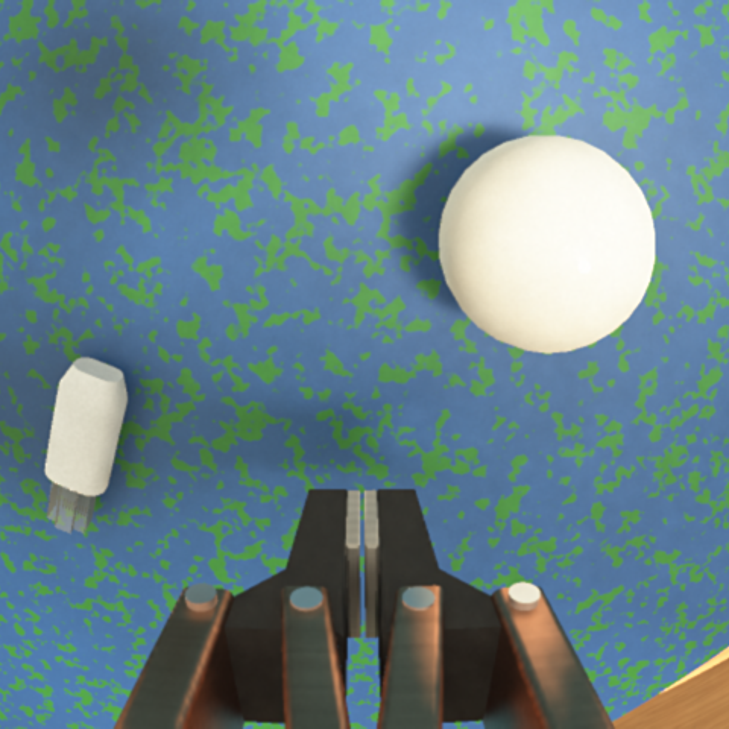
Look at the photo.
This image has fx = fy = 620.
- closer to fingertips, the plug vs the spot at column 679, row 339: the plug
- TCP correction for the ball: right: 0.031 m; up: 0.057 m
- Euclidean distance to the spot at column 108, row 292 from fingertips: 0.083 m
